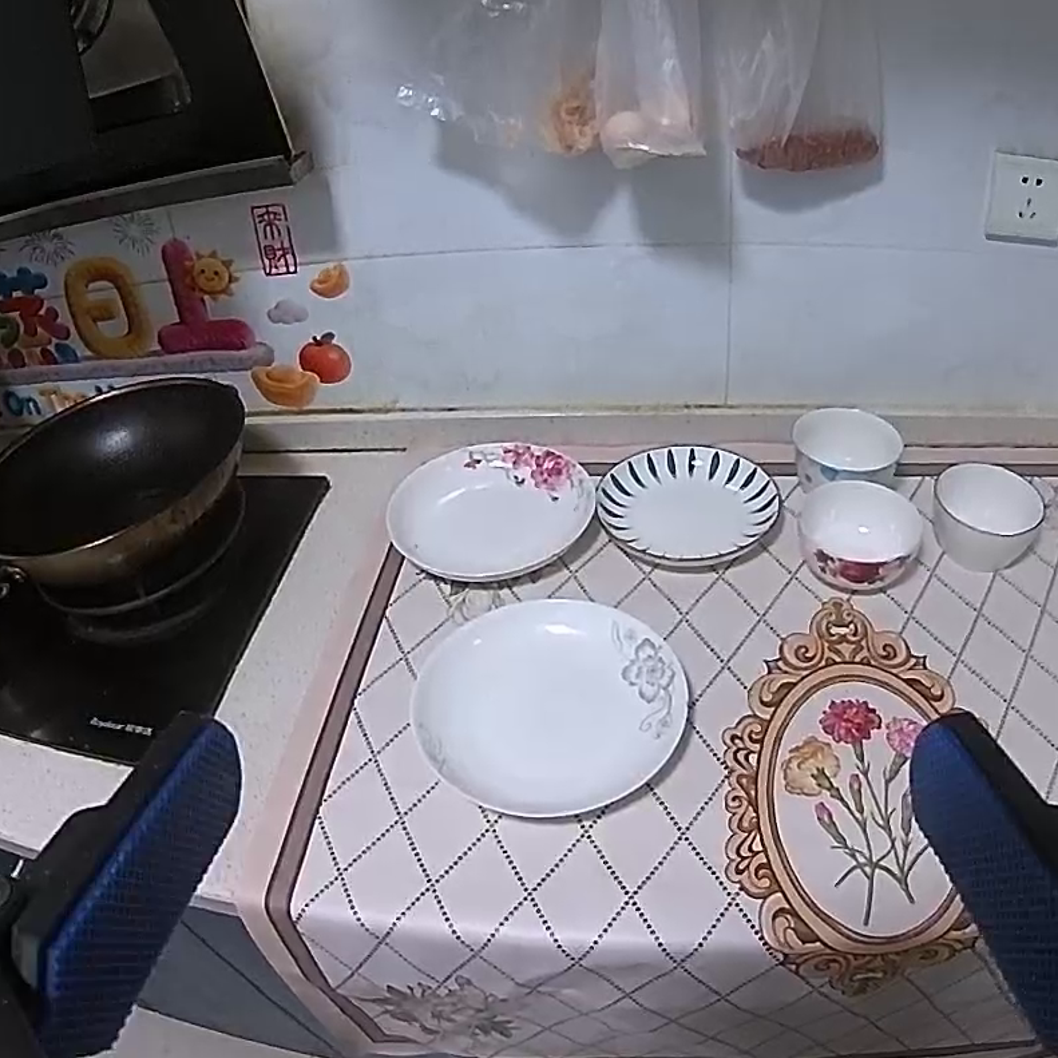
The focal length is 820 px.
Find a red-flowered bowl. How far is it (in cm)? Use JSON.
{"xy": [862, 531], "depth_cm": 70.4}
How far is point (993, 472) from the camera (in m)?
0.723
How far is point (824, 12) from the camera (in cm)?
58.2
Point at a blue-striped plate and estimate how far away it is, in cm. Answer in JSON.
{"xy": [688, 504], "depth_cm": 80.8}
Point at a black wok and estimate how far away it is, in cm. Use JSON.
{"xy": [103, 482], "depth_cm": 77.8}
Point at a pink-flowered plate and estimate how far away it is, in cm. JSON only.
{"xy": [491, 511], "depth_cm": 82.3}
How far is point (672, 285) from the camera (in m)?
0.791
